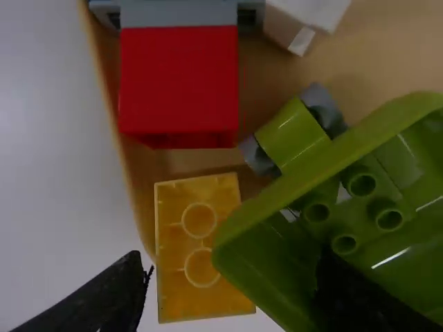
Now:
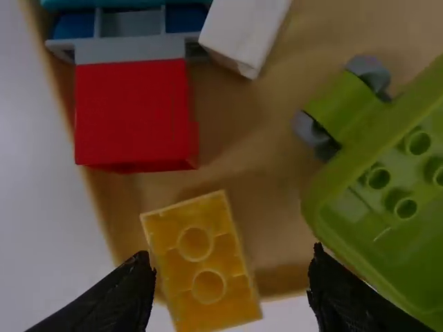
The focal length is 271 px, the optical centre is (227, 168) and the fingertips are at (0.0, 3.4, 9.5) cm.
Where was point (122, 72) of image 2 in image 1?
[170, 37]
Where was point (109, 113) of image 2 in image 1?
[153, 80]
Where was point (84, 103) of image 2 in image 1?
[129, 69]
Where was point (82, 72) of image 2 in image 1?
[127, 36]
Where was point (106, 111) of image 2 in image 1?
[151, 78]
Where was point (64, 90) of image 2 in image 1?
[104, 62]
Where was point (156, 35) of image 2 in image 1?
out of view
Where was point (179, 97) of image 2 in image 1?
[229, 66]
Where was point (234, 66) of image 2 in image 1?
[290, 35]
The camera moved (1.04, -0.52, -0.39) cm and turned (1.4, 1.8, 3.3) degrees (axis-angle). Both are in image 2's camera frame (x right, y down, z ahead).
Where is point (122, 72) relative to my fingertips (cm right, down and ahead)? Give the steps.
Match in image 1: (170, 37)
Lens distortion: small
Without the rotation = (170, 37) rotated by (-1.4, -1.8, -3.3) degrees = (154, 48)
Parallax in x = 154 - 122 = 32 px
Pixels from centre = 154 - 227 = -73 px
Depth = (focal length * move right - pixels from centre * move ahead) / parallax = (271 * 1.04 - (-73) * (-0.39)) / 32 = (281.84 - 28.47) / 32 = 253.37 / 32 = 7.9 cm
Right of the camera = (x - centre x) * depth / focal length = (122 - 227) * 7.9 / 271 = -3.1 cm
Down from the camera = (y - centre y) * depth / focal length = (72 - 168) * 7.9 / 271 = -2.8 cm
Offset = (right, down, depth) - fingertips = (-3.1, -2.8, 7.9) - (0.0, 3.4, 9.5) = (-3.1, -6.2, -1.6) cm
If I closed now, would that point be between the fingertips? no
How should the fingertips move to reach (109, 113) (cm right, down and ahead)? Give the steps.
Match in image 1: (153, 80)
Lens distortion: small
Without the rotation = (153, 80) rotated by (-1.4, -1.8, -3.3) degrees = (140, 91)
Parallax in x = 140 - 109 = 31 px
Pixels from centre = 140 - 227 = -87 px
Depth = (focal length * move right - pixels from centre * move ahead) / parallax = (271 * 1.04 - (-87) * (-0.39)) / 31 = (281.84 - 33.93) / 31 = 247.91 / 31 = 8.0 cm
Right of the camera = (x - centre x) * depth / focal length = (109 - 227) * 8.0 / 271 = -3.5 cm
Down from the camera = (y - centre y) * depth / focal length = (113 - 168) * 8.0 / 271 = -1.6 cm
Offset = (right, down, depth) - fingertips = (-3.5, -1.6, 8.0) - (0.0, 3.4, 9.5) = (-3.5, -5.0, -1.5) cm
If I closed now, would that point be between the fingertips? no
